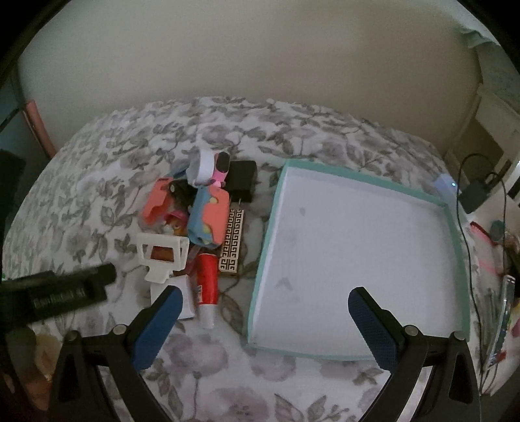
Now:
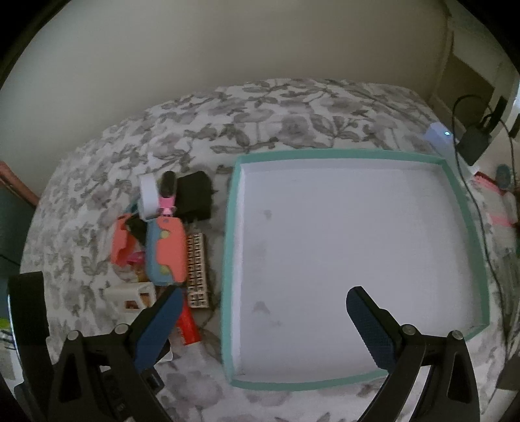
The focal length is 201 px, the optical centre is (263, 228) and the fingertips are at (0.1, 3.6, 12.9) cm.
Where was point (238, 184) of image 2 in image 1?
[283, 181]
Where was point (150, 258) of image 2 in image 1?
[196, 216]
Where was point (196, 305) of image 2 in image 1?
[226, 268]
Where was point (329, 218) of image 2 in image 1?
[350, 227]
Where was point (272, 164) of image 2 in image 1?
[312, 173]
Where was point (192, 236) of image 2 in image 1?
[235, 211]
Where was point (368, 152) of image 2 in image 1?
[387, 183]
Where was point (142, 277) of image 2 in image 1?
[179, 232]
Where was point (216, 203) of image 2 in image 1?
[258, 192]
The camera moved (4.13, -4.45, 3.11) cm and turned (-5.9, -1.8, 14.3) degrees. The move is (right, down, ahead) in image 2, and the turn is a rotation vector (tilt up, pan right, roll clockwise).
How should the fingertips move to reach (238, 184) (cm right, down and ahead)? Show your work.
In image 1: (283, 181)
Lens distortion: small
Corrected for the turn = (283, 181) rotated by (5.9, 1.8, -14.3) degrees = (275, 154)
Disparity in x = 275 − 238 = 37 px
Pixels from centre = 275 − 263 = 12 px
Depth = (focal length × move right − pixels from centre × move ahead) ÷ disparity = (201 × 4.13 − 12 × 3.11) ÷ 37 = (830.13 − 37.32) ÷ 37 = 792.81 ÷ 37 = 21.4 cm
Right of the camera ≈ -2.7 cm
Down from the camera ≈ -4.9 cm
Offset = (right, down, depth) − fingertips = (-2.7, -4.9, 21.4) − (0.1, 3.6, 12.9) = (-2.8, -8.5, 8.5) cm
Between the fingers? no
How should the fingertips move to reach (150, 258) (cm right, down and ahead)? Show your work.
In image 1: (196, 216)
Lens distortion: too large to triangulate
Depth by eye ≈ 16.7 cm
Right of the camera ≈ -10.7 cm
Down from the camera ≈ 2.9 cm
Offset = (right, down, depth) − fingertips = (-10.7, 2.9, 16.7) − (0.1, 3.6, 12.9) = (-10.8, -0.7, 3.8) cm
Between the fingers? no
